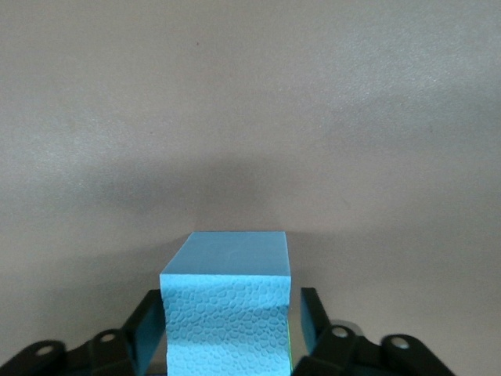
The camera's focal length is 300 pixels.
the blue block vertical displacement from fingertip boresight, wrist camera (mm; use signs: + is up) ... 22
